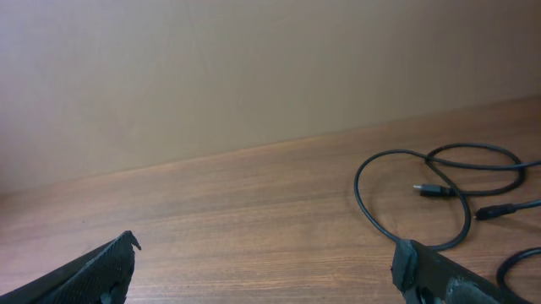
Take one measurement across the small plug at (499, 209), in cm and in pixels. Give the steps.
Actual size ≈ 4.2 cm
Opposite edges: (475, 215), (514, 207)
Size in pixels = sqrt((514 - 475)^2 + (215 - 207)^2) = 40 px
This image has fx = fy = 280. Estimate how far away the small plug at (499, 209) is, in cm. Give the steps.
Distance = focal length * actual size / size in pixels = 280 * 4.2 / 40 = 29.4 cm
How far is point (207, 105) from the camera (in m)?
0.624
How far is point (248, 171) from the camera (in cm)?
55.4
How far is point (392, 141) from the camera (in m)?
0.511
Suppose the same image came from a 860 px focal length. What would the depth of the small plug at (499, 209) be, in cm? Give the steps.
Distance = focal length * actual size / size in pixels = 860 * 4.2 / 40 = 90.3 cm
